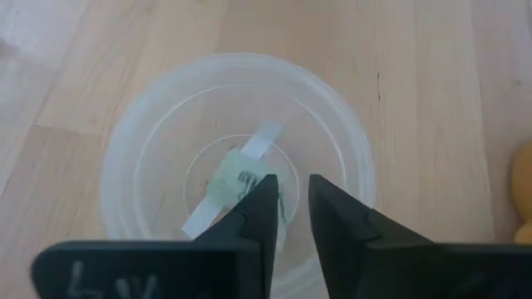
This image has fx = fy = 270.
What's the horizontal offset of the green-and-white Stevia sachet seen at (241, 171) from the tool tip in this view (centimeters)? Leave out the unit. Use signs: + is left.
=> 2.4
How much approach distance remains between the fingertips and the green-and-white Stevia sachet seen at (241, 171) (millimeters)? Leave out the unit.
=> 38
